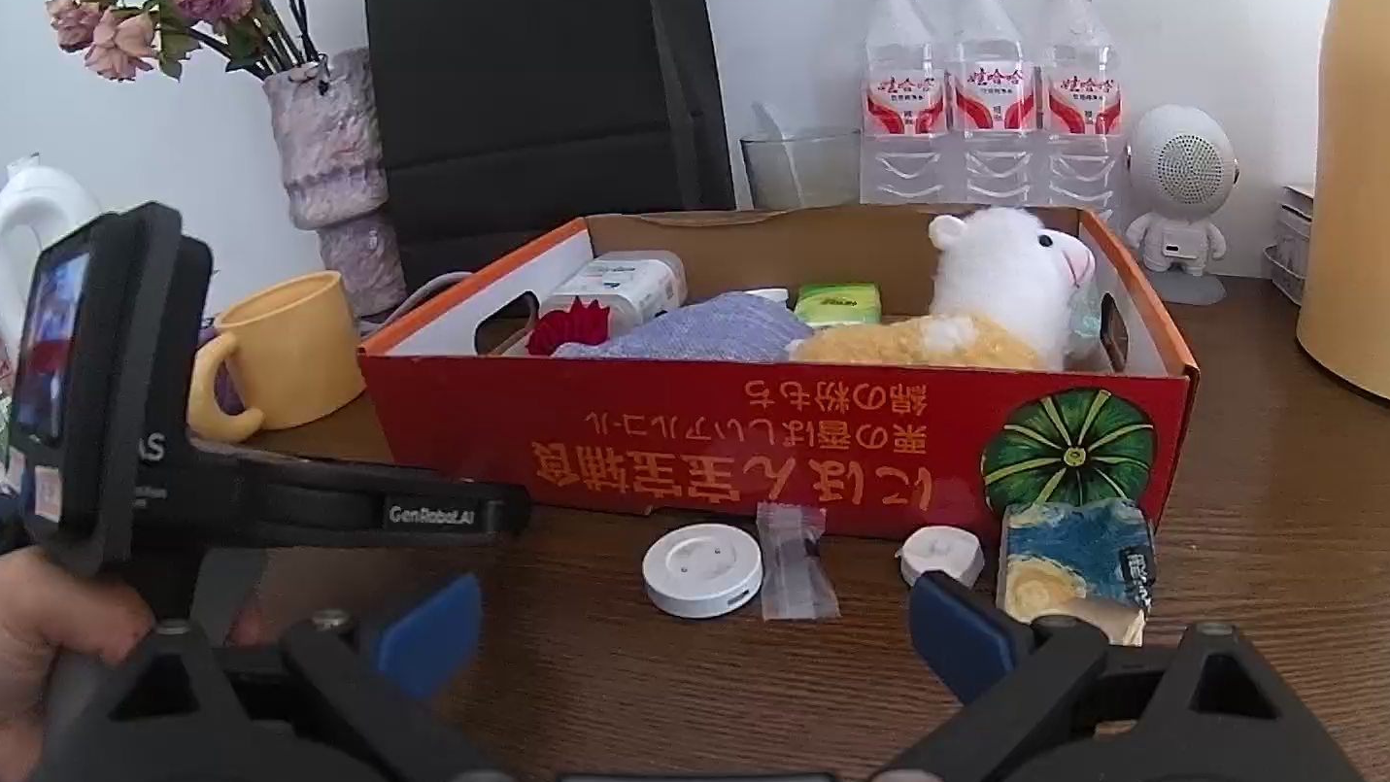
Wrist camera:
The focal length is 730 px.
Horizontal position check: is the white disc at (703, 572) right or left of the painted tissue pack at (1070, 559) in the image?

Left.

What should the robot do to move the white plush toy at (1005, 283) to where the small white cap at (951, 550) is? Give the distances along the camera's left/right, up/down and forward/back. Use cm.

2.8 cm left, 9.4 cm down and 1.8 cm back.

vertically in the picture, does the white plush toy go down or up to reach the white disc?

Down.

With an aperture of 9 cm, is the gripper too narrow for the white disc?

No.

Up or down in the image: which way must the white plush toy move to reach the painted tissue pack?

Down.

